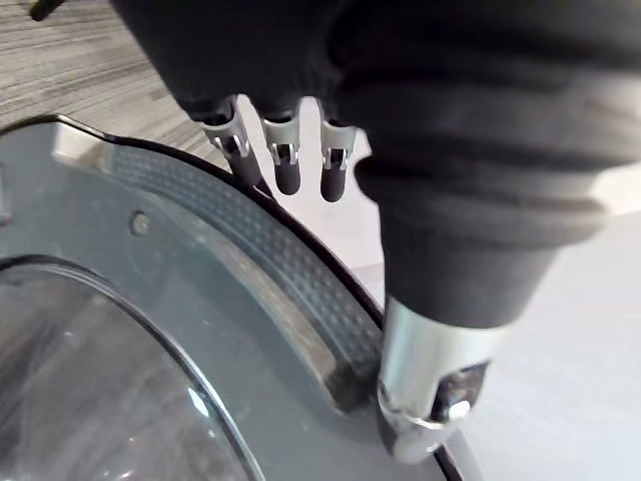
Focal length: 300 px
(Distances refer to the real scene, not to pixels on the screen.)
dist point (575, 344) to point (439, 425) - 91.9 cm
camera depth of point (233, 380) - 10.2 cm
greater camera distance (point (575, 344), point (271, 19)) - Point (575, 344)
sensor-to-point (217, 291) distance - 10.0 cm
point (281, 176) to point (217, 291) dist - 8.1 cm
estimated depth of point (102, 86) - 65.6 cm
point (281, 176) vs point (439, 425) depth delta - 9.0 cm
